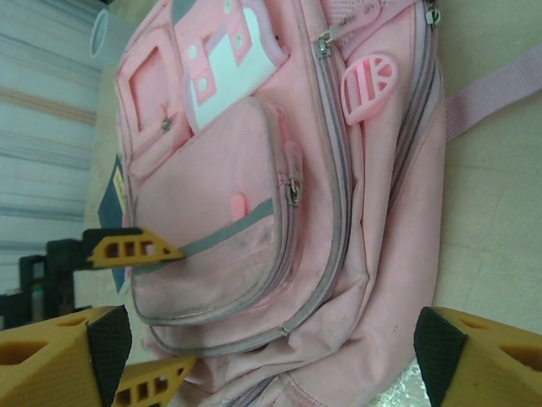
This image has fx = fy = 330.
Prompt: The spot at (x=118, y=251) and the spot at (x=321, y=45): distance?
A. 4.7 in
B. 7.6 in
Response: B.

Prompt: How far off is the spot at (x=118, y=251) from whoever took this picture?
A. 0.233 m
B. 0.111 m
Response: A.

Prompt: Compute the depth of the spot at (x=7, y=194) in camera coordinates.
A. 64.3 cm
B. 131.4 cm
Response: A.

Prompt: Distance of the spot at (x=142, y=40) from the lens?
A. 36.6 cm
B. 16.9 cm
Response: A.

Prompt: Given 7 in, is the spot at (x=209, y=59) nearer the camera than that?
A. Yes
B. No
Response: B.

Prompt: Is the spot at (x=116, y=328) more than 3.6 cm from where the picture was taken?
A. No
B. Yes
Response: B.

